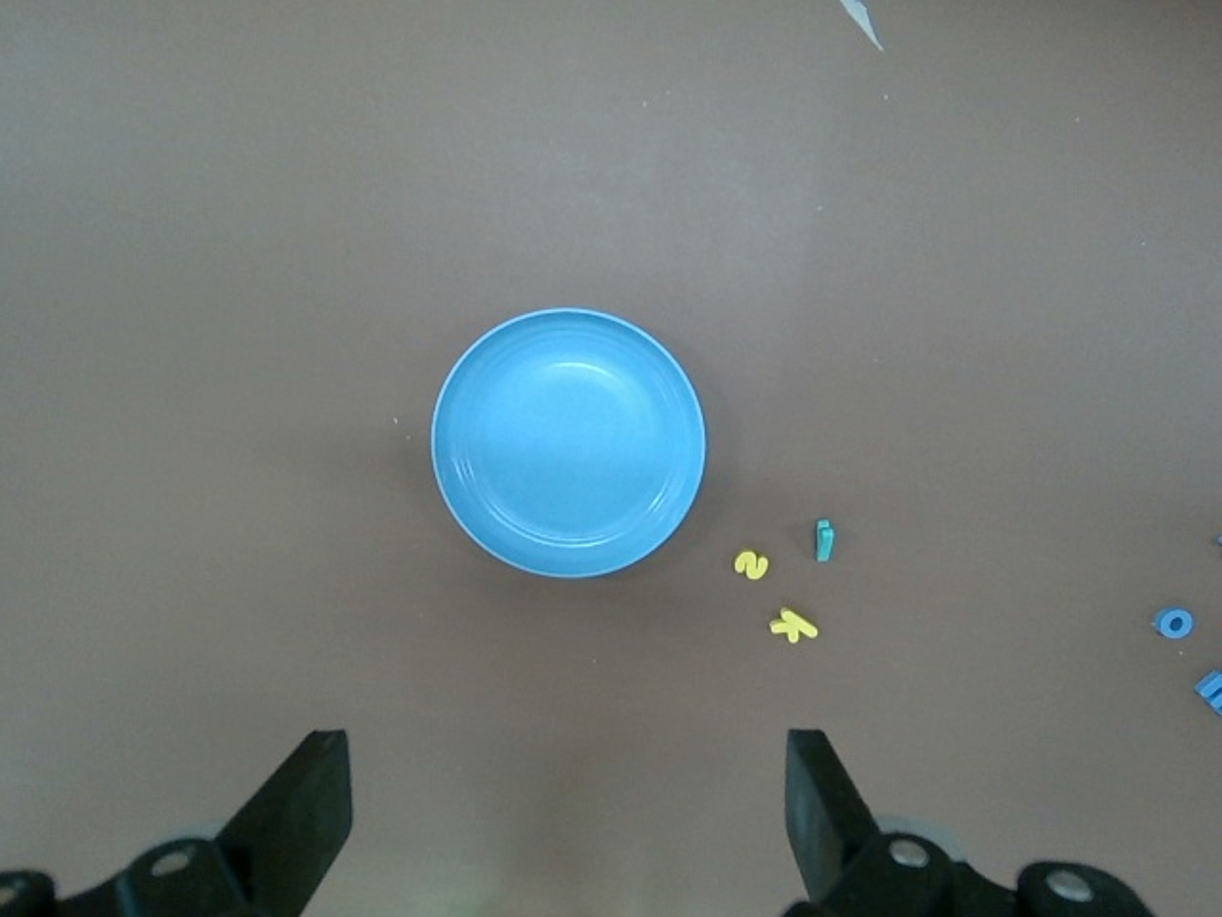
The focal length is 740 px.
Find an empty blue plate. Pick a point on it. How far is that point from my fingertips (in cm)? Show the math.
Where the fingertips would meet: pixel (570, 746), depth ≈ 16.4 cm
Empty blue plate: pixel (566, 442), depth ≈ 55.6 cm
Forward = object depth − fingertip depth = 55.6 − 16.4 = 39.2 cm
Right of the fingertips ≈ -2.8 cm
Down from the fingertips ≈ -8.1 cm
Straight-line distance = √(forward² + right² + down²) = √(39.2² + (-2.8)² + (-8.1)²) = 40.1 cm
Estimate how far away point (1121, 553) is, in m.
0.577
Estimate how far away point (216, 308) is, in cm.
54.6
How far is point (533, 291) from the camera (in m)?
0.541
